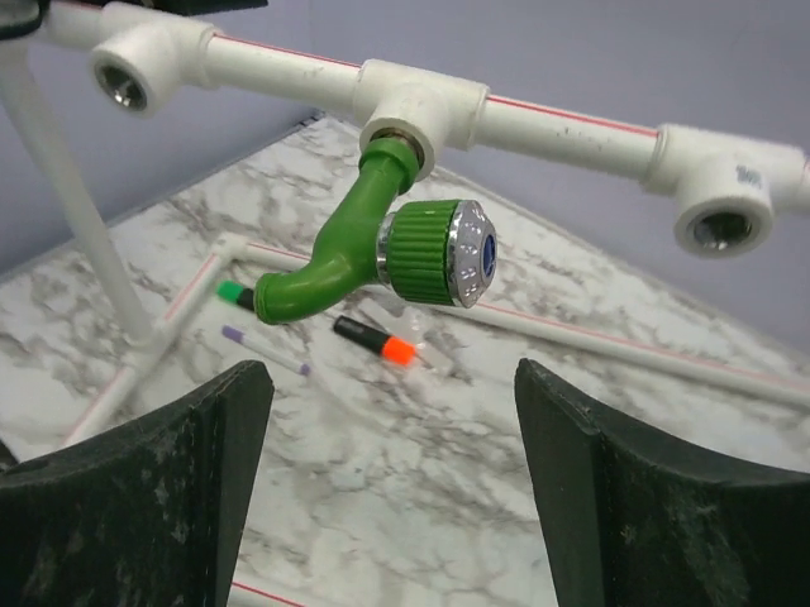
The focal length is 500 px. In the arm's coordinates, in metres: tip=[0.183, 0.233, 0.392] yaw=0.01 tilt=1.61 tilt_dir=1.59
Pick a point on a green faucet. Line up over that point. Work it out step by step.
Green faucet: pixel (330, 258)
Where the gripper would land: below the picture
Error right in the picture ≈ -0.023 m
Error up in the picture ≈ 0.051 m
Picture right, in the arm's axes = (cos(yaw), sin(yaw)) = (cos(0.01), sin(0.01)) = (1.000, 0.010)
Picture up, in the arm's axes = (-sin(yaw), cos(yaw)) = (-0.010, 1.000)
Move = error right × picture right + error up × picture up = -0.023 × (1.000, 0.010) + 0.051 × (-0.010, 1.000) = (-0.024, 0.051) m
New position = tip + move = (0.183, 0.233) + (-0.024, 0.051) = (0.159, 0.284) m
Distance to move = √((-0.024)² + 0.051²) = 0.056 m
Already lined up (within 0.02 m)? 0.056 ≥ 0.02, so no
